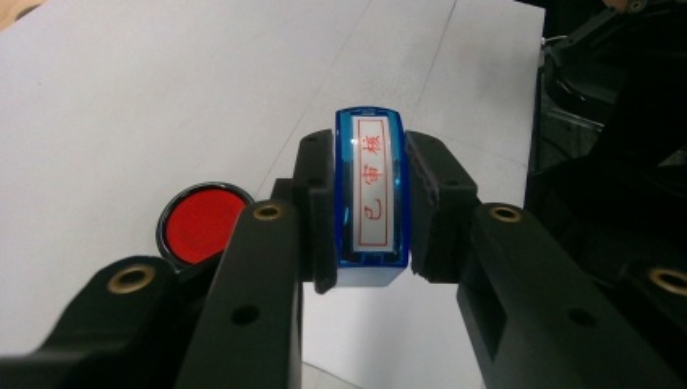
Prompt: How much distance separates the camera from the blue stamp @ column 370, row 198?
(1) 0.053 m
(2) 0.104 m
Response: (2)

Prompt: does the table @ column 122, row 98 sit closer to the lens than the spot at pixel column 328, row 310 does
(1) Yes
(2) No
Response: (2)

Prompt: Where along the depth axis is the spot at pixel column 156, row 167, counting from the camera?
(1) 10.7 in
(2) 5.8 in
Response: (1)

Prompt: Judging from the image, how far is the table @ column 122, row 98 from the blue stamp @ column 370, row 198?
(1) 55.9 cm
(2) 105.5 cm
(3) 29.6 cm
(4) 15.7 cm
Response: (3)

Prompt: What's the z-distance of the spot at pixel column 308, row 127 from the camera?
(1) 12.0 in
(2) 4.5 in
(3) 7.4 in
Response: (1)

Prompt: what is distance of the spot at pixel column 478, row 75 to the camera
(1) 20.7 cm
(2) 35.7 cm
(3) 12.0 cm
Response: (2)

